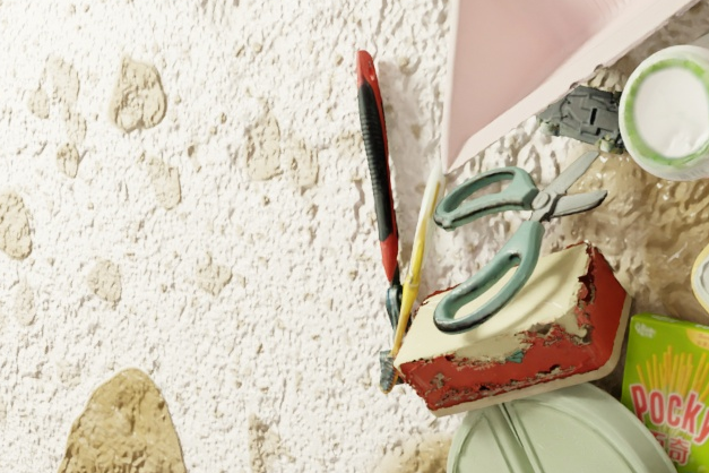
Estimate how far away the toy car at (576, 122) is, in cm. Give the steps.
Opposite edges: (537, 116), (619, 132)
True span parallel to the image plane: about 6.0 cm
Span in the image = sqrt((619 - 537)^2 + (132 - 116)^2) = 84 px
Focal length: about 1040 px
Distance from the camera = focal length * true span / span in the image = 1040 * 6.0 / 84 = 74.3 cm
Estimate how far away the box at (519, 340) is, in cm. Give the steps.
Opposite edges: (398, 377), (629, 297)
True span parallel to the image plane: about 17.8 cm
Span in the image = sqrt((629 - 398)^2 + (377 - 297)^2) = 244 px
Distance from the camera = focal length * true span / span in the image = 1040 * 17.8 / 244 = 75.9 cm
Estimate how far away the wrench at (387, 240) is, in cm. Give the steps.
Opposite edges: (366, 50), (393, 384)
True span parallel to the image plane: about 27.3 cm
Span in the image = sqrt((393 - 366)^2 + (384 - 50)^2) = 335 px
Distance from the camera = focal length * true span / span in the image = 1040 * 27.3 / 335 = 84.8 cm
